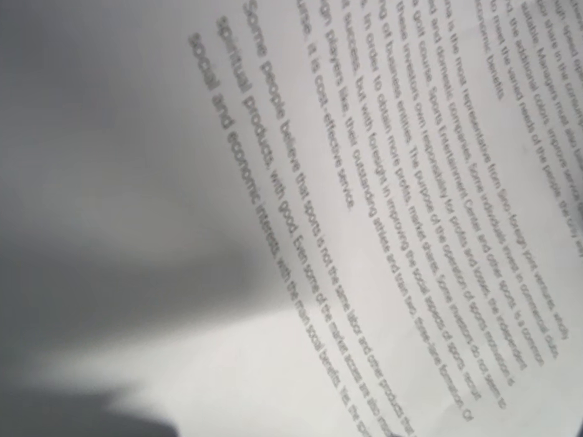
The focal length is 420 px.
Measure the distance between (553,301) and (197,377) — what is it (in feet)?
0.469

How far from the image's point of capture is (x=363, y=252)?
0.381 feet

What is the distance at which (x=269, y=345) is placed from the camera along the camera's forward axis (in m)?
0.102

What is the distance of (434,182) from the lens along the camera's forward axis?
0.127 m

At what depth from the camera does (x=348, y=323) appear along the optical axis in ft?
0.390

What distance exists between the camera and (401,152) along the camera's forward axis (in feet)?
0.382

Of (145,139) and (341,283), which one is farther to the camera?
(341,283)

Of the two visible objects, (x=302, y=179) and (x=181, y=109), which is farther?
(x=302, y=179)

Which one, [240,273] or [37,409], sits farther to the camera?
[240,273]

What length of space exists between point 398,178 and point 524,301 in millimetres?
79

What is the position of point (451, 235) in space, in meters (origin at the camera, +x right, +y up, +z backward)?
(0.051, -0.005, -0.136)

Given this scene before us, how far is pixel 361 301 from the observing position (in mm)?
120

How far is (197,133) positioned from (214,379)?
51 millimetres

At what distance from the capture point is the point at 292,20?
0.273 ft

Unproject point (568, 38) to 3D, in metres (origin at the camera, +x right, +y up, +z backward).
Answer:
(0.097, 0.059, -0.149)

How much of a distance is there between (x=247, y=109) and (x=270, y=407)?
0.071 m

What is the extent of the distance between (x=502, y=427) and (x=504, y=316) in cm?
4.6

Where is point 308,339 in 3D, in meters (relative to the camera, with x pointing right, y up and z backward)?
(0.005, -0.030, -0.111)

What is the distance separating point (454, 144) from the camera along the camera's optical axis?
0.426 ft

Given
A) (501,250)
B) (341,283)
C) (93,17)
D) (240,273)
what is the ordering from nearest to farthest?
(93,17), (240,273), (341,283), (501,250)

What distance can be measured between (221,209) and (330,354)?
5.7 cm

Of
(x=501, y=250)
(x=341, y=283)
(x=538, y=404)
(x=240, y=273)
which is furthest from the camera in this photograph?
(x=538, y=404)

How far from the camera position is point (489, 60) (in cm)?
13.2
